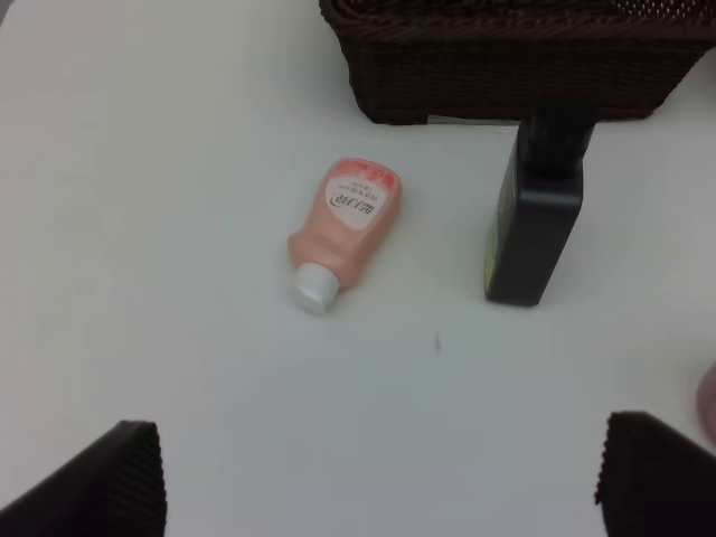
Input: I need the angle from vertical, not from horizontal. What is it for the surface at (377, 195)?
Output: Approximately 80 degrees.
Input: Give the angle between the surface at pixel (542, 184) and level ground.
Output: Approximately 14 degrees.
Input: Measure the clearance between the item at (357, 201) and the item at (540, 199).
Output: Approximately 63mm.
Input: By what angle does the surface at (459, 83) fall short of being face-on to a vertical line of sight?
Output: Approximately 82 degrees.
